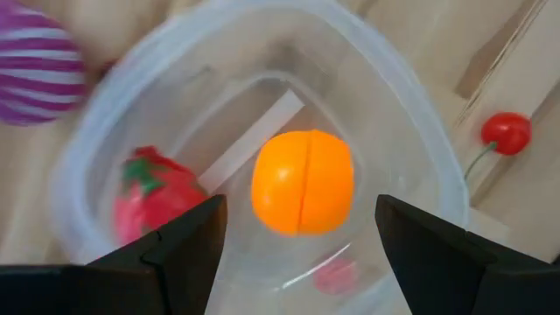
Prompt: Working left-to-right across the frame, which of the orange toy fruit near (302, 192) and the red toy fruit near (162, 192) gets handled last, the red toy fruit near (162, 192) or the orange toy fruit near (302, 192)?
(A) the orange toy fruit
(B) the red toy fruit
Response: A

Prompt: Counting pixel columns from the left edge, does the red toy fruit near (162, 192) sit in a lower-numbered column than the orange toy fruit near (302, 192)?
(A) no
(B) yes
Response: B

